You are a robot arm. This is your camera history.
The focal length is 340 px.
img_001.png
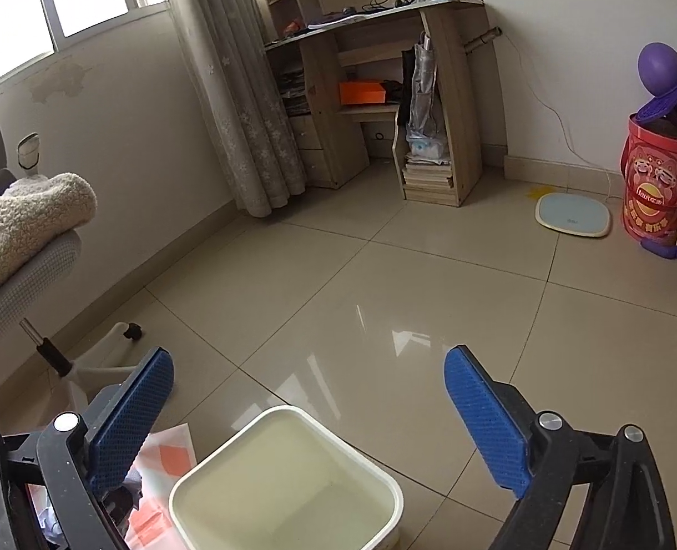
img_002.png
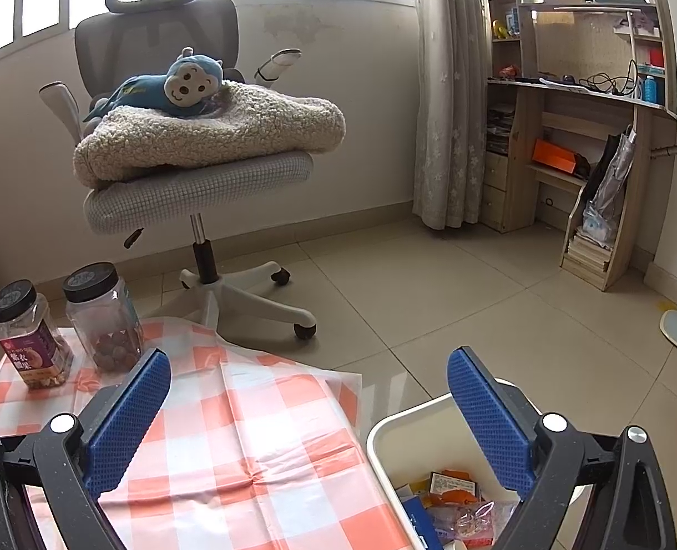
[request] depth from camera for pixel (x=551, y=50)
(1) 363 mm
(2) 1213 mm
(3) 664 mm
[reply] 2
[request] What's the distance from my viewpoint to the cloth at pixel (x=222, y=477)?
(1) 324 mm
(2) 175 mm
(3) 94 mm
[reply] 1
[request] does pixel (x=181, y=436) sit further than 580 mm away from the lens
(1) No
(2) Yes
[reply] 1
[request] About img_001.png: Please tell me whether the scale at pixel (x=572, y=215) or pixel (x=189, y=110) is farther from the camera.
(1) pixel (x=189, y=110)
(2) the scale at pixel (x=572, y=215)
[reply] 1
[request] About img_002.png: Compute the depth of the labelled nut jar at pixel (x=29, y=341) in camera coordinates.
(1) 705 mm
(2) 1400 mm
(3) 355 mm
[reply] 3
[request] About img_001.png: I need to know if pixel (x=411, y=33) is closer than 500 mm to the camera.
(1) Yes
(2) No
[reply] 2
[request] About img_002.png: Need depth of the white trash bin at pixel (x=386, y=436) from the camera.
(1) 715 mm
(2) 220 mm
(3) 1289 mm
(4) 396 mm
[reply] 4
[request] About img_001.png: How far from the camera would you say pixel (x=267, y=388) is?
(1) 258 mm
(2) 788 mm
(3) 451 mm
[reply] 2
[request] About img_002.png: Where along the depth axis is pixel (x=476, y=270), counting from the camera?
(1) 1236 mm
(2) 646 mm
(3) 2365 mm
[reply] 1
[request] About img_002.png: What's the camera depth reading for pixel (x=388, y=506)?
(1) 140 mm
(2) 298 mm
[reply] 2
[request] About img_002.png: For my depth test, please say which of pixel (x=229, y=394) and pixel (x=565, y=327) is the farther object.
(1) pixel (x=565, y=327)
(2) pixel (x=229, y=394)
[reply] 1
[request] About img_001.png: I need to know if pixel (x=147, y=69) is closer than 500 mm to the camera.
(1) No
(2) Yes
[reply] 1
